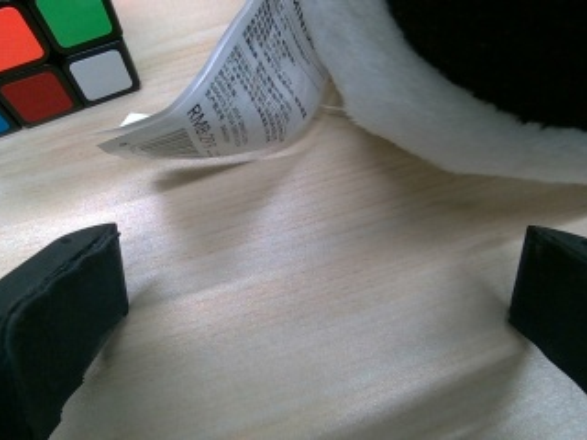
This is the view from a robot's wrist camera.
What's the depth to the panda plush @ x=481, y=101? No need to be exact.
6 centimeters

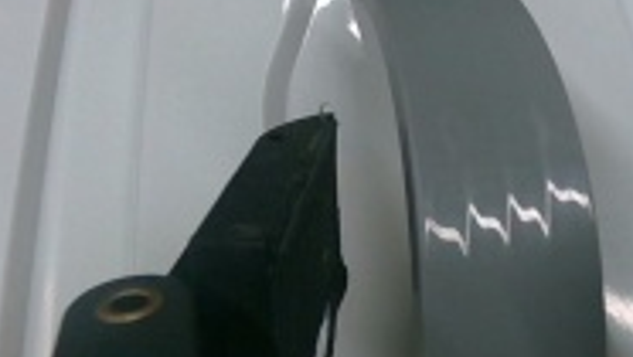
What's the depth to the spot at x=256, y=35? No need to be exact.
22 centimeters

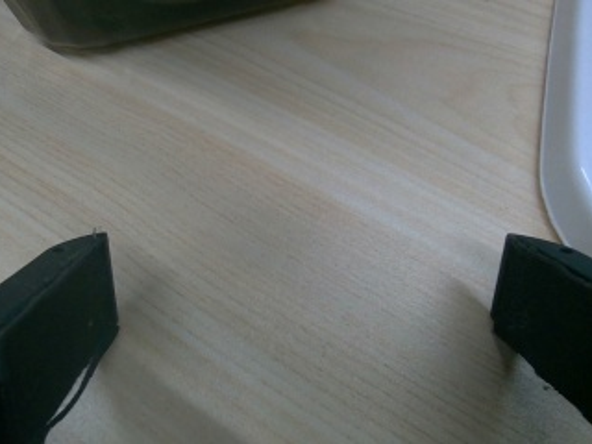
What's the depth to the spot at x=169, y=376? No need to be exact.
9 centimeters

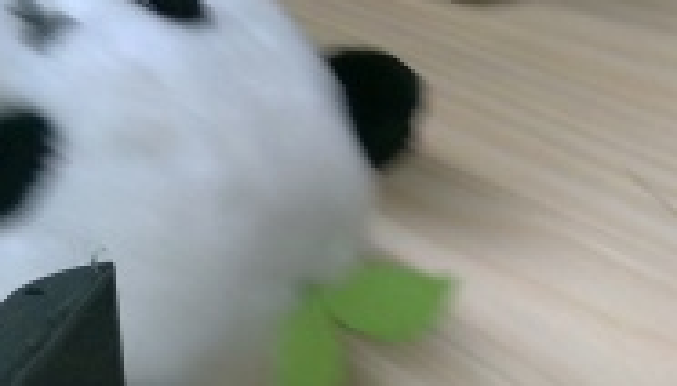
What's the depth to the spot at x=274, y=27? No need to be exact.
17 centimeters

